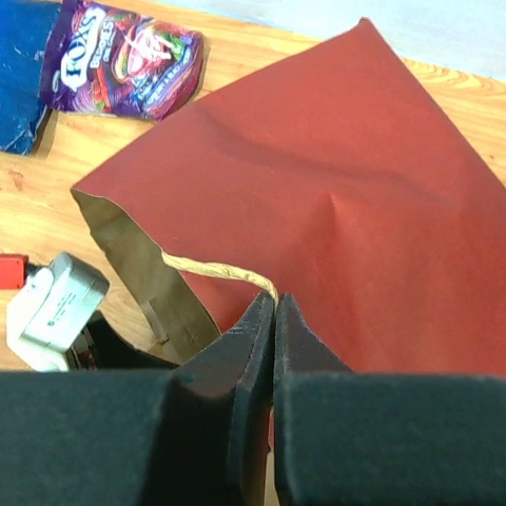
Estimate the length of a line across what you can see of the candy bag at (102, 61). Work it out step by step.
Actual span ≈ 15.9 cm
Edges: (46, 49), (197, 83)
Span in the image = √((197 − 46)² + (83 − 49)²) = 155 px
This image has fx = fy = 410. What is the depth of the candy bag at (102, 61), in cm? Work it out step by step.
Depth = focal length × actual span ÷ span in the image = 410 × 15.9 ÷ 155 = 42.1 cm
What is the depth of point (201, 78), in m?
0.443
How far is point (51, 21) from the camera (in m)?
0.421
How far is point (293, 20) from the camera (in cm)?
44.5
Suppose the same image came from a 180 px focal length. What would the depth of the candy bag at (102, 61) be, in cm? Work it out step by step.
Depth = focal length × actual span ÷ span in the image = 180 × 15.9 ÷ 155 = 18.5 cm
